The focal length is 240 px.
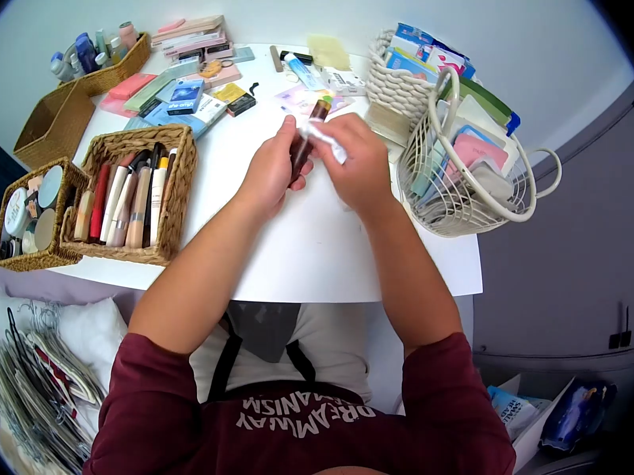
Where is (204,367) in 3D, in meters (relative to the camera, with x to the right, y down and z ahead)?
(-0.216, 0.257, 0.392)

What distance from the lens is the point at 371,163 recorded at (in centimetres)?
24.0

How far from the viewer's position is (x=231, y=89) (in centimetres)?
37.9

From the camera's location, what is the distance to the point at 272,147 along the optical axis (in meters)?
0.239

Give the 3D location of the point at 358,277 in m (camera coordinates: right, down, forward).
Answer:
(0.061, 0.057, 0.348)

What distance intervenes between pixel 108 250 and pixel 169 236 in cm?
8.5

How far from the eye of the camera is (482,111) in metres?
0.272

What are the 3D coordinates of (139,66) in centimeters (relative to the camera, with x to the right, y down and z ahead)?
(-41.4, -41.4, 35.4)

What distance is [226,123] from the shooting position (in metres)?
0.372

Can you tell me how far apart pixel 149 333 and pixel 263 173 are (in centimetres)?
21.7

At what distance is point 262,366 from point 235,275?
0.892 ft

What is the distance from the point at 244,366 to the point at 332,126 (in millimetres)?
448

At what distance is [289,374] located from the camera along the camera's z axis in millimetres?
417

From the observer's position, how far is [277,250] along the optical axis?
335 mm

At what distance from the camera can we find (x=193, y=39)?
0.335 metres

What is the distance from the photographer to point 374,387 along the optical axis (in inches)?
24.21

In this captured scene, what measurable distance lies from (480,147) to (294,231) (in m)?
0.312

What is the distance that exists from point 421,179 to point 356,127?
148mm
